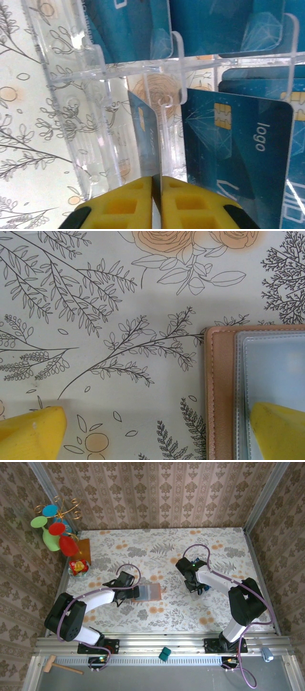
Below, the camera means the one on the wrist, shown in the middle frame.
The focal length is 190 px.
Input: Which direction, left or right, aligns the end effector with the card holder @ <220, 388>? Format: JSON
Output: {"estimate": "right"}
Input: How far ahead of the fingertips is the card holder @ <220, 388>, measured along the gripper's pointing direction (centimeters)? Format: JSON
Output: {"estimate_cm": 1.1}
